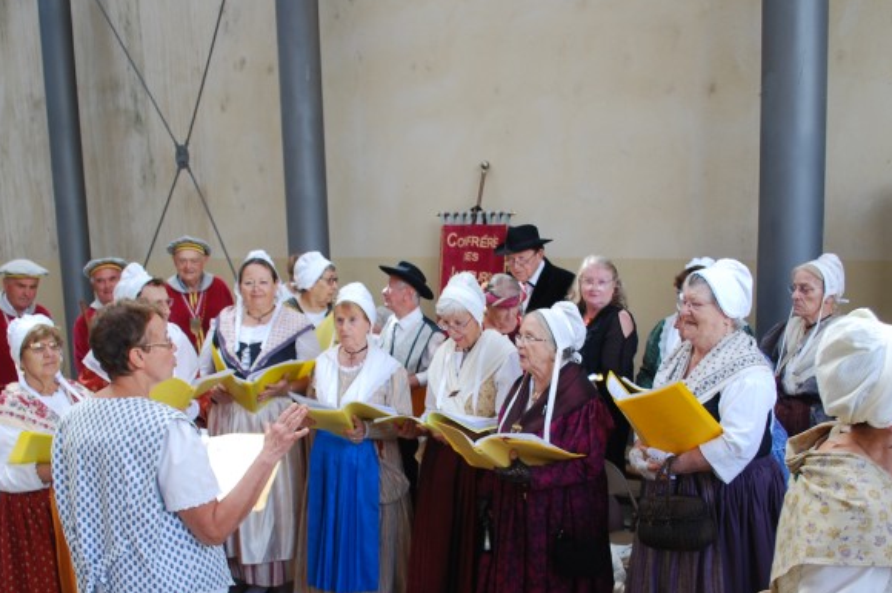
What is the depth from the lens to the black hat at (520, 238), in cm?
470.0
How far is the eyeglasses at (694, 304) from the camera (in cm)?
302.0
